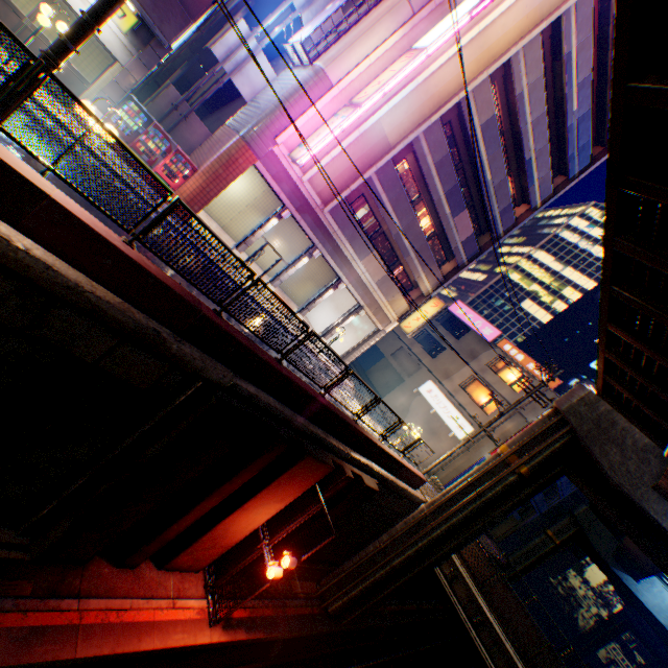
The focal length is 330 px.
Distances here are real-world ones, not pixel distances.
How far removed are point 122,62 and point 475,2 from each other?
46.1ft

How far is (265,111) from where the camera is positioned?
14.9m

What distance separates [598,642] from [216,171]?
89161 millimetres

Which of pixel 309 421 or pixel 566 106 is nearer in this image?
pixel 309 421

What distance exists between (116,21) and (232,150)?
5.17 metres

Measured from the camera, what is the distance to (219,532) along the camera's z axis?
10.4 m

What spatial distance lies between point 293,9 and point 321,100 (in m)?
8.66

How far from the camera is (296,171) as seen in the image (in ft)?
52.5

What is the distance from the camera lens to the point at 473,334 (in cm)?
3212

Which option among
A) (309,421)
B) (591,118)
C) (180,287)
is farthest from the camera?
(591,118)

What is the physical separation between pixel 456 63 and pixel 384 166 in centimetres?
557

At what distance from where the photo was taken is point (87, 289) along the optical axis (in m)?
5.63

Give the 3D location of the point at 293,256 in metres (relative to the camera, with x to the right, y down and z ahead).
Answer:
(-3.24, -6.26, 26.89)

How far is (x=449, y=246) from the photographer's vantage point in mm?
24250

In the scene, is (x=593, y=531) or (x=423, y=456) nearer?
(x=423, y=456)

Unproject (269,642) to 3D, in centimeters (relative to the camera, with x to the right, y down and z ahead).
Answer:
(-240, 1152, 1248)

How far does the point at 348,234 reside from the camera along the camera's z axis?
19.0m

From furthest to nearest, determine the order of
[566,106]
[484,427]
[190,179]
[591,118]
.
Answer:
1. [591,118]
2. [566,106]
3. [484,427]
4. [190,179]

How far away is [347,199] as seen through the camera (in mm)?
19172

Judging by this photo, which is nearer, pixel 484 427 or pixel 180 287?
pixel 180 287

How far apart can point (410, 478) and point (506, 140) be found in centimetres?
2104

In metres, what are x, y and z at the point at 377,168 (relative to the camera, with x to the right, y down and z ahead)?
(2.24, -8.56, 17.28)

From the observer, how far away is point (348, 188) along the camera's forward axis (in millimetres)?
17328
